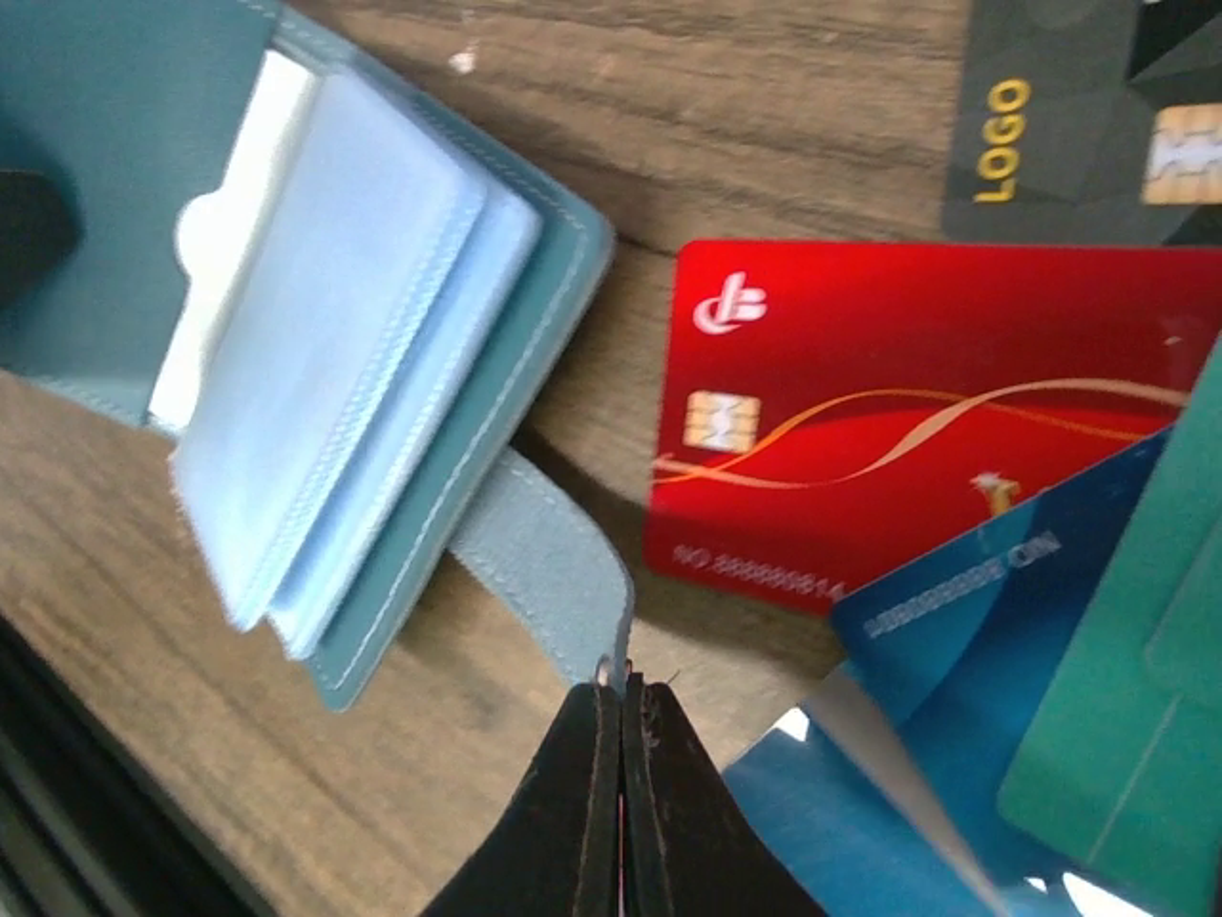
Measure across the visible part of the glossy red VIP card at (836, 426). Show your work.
Actual size ≈ 6.5 cm
Edges: (661, 423), (1150, 432)
Apparent size = √((1150 - 661)² + (432 - 423)²) = 489 px
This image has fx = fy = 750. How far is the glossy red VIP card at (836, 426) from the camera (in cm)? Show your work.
Depth = focal length × actual size / apparent size = 750 × 6.5 / 489 = 10.0 cm
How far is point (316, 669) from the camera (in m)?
0.145
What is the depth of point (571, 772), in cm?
6.9
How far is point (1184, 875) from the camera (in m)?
0.089
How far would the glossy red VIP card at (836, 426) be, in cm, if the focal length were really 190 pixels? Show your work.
Depth = focal length × actual size / apparent size = 190 × 6.5 / 489 = 2.5 cm
